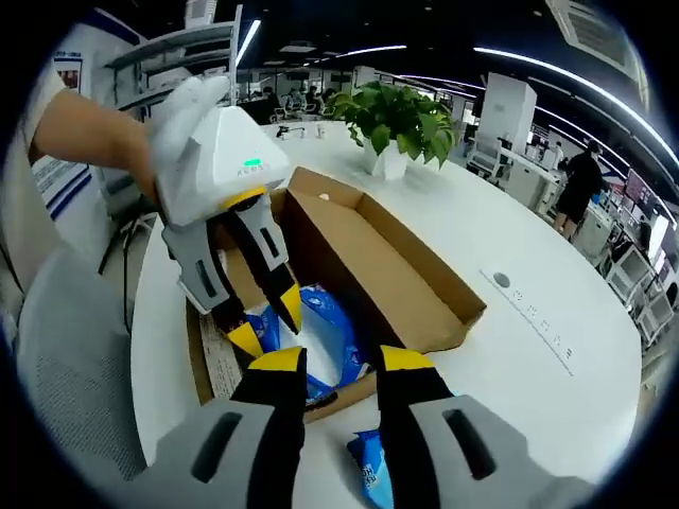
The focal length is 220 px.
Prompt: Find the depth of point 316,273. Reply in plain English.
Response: From where the picture was taken, point 316,273 is about 27.5 centimetres away.

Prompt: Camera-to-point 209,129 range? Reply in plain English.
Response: From where the picture was taken, point 209,129 is about 7.9 centimetres away.

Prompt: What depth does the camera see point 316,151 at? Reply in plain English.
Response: The camera sees point 316,151 at a depth of 82.4 centimetres.

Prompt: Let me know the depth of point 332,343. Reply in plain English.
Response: Point 332,343 appears at a camera distance of 18.9 centimetres.

